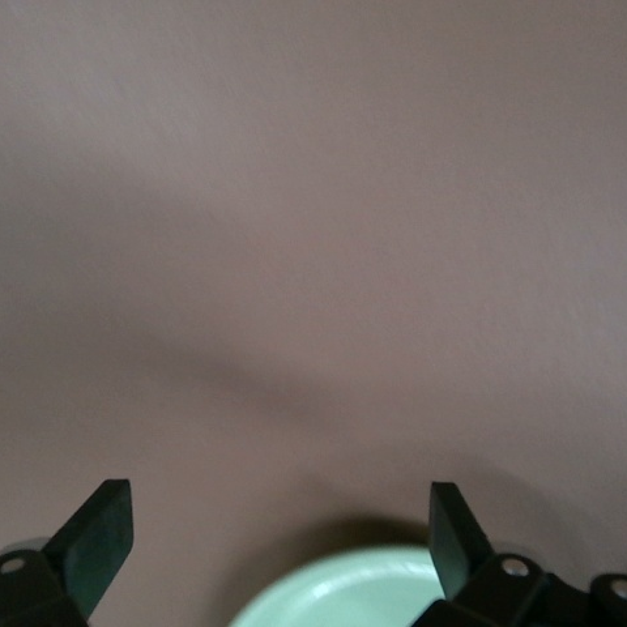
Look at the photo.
(1) Lateral shift needed to align the end effector with the green plate at column 382, row 587 (millimetres)?
Solution: Right: 45 millimeters.
(2) Compute the up-down displacement of the green plate at column 382, row 587 from the gripper's pointing axis in the gripper's own frame. (in millimetres)
Solution: Down: 81 millimeters.
(3) If the end effector travels 100 millimeters straight along where it's pointed, does it stop short of the green plate at column 382, row 587?
Solution: No.
